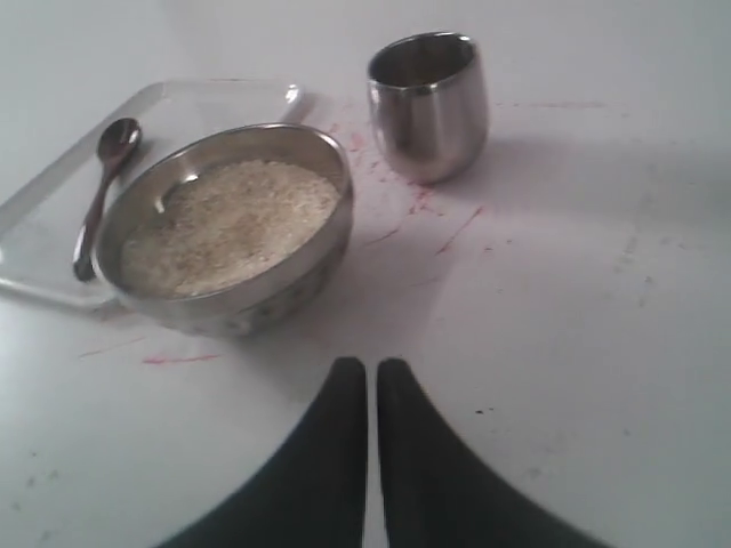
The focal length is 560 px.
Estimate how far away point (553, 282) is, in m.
0.312
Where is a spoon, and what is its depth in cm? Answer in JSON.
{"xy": [120, 139], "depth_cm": 49.5}
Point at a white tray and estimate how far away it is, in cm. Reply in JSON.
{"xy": [181, 111], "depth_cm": 53.9}
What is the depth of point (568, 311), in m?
0.297
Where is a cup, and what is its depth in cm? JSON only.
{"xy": [427, 97], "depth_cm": 32.8}
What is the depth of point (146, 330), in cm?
34.6
